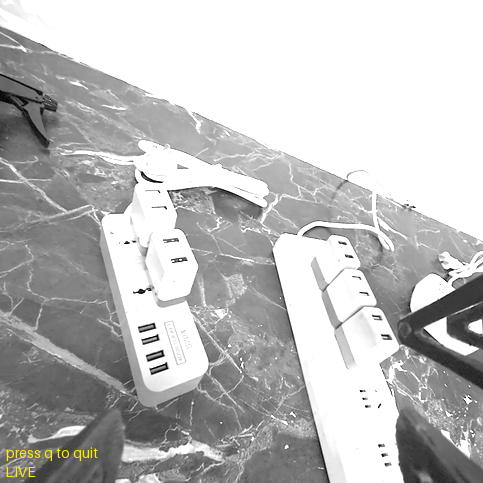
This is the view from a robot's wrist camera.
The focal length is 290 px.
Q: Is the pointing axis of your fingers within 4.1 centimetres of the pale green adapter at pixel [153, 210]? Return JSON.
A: {"answer": false}
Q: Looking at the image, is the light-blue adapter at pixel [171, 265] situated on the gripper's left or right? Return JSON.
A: {"answer": "left"}
